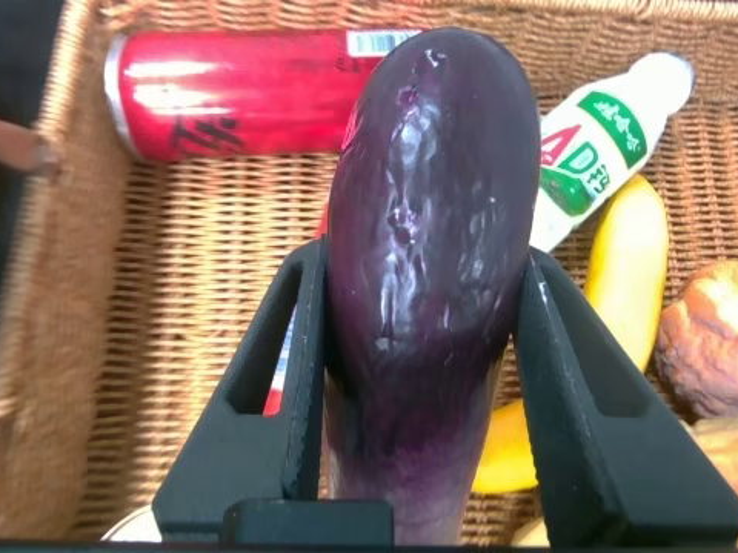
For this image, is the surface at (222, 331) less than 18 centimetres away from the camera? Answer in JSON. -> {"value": false}
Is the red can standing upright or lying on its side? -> The red can is lying on its side.
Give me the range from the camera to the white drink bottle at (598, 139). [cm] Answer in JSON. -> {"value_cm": 21.9}
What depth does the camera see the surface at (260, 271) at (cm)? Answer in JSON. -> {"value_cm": 25.3}
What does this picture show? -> Black gripper fingers are around a shiny purple eggplant above a wicker basket that holds a red can, a white bottle with a green label, yellow items and a brown lumpy item.
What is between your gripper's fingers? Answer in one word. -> Eggplant
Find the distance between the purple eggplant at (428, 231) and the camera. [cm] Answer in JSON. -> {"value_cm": 9.2}
